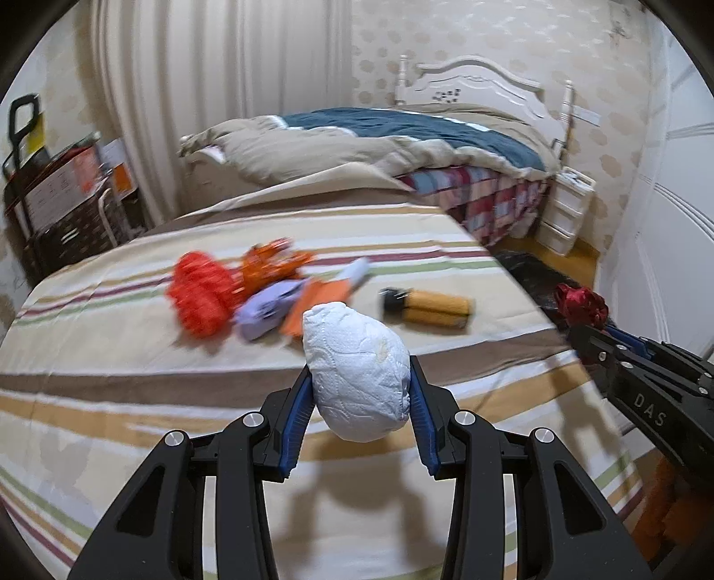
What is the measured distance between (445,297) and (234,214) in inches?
11.87

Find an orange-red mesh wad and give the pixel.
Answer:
(201,295)

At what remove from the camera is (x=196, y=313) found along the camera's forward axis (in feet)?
0.570

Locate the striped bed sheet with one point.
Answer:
(134, 402)

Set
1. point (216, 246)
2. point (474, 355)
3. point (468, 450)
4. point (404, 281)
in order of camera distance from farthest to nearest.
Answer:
point (216, 246)
point (404, 281)
point (474, 355)
point (468, 450)

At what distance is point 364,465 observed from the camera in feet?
0.424

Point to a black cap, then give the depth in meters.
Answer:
(394, 302), 0.203 meters

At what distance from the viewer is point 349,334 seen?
10.1cm

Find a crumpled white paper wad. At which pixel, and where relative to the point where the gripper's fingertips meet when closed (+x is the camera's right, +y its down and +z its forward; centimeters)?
(357,375), offset (0.0, -0.8, -3.7)

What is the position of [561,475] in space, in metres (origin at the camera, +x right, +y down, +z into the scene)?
(0.054, 0.047, 0.046)

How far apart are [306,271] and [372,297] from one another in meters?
0.069

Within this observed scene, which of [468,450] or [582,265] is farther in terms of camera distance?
[582,265]

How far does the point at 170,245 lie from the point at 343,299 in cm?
26.3

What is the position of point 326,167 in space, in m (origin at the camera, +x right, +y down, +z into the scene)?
(-0.055, -0.226, 0.428)

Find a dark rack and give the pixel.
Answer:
(67,210)

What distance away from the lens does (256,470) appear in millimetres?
61

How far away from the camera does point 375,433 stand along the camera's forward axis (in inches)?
3.74

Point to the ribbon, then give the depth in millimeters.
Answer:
(580, 304), 136 millimeters

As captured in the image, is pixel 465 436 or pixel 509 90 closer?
pixel 465 436

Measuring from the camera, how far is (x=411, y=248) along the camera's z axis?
11.21 inches

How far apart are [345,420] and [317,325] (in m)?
0.038

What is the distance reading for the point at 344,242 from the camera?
0.956ft

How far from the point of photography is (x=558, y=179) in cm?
125.9
